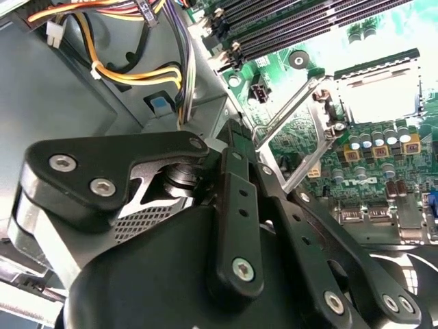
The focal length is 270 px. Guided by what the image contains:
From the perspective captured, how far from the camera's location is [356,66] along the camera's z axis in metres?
0.156

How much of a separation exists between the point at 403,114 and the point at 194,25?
13.4 centimetres

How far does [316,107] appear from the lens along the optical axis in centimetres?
17.9

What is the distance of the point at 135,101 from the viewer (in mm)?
235

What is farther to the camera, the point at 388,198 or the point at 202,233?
the point at 388,198

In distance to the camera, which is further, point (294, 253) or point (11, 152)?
point (11, 152)

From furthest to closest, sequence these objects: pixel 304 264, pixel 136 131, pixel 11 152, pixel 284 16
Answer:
pixel 136 131 > pixel 11 152 > pixel 284 16 > pixel 304 264

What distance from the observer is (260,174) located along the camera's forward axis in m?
0.124

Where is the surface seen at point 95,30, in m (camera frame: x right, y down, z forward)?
(-0.089, -0.096, 0.194)

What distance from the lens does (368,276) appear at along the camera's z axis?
0.292ft

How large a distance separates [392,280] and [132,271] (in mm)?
88

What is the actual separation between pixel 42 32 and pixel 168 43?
0.089m

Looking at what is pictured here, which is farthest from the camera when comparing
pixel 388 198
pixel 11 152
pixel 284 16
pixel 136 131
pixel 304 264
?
pixel 136 131

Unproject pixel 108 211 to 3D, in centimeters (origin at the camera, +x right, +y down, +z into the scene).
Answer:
(-2.8, 1.3, 7.0)

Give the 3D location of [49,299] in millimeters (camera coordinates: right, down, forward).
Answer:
(-99, 80, 157)

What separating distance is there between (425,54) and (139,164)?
0.156m

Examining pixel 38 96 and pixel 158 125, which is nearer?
pixel 38 96

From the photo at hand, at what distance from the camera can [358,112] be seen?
0.169m

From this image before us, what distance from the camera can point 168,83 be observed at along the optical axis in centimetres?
21.2

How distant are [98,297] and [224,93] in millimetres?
175

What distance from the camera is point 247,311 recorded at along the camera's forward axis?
2.47 inches

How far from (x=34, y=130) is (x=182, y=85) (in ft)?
0.338

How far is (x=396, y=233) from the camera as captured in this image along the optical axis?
0.230 meters
